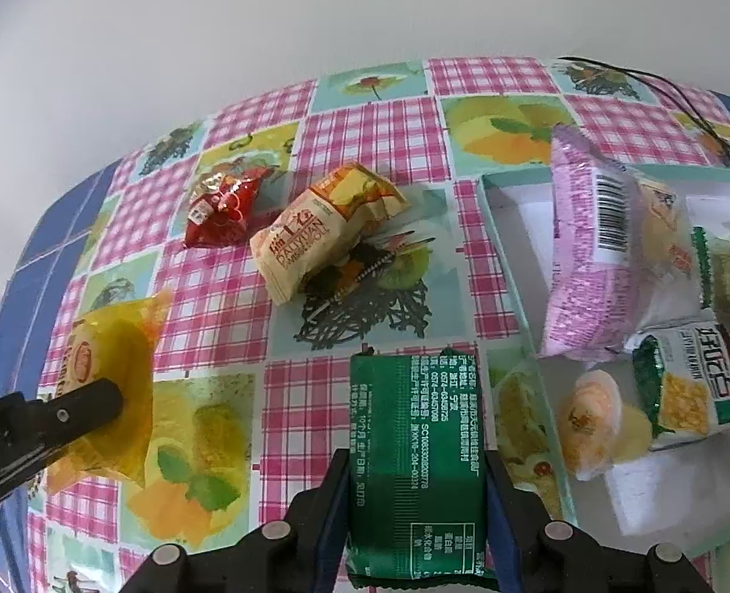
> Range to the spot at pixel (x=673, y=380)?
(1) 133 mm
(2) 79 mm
1
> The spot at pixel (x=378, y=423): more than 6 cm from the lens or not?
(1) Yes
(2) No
1
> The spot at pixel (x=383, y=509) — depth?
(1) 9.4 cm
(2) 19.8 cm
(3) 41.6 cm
1
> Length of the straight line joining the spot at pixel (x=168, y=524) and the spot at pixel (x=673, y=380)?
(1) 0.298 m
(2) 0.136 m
1
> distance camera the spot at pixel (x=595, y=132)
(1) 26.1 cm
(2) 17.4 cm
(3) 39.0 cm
1
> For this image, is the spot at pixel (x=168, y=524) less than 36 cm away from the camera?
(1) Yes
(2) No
1
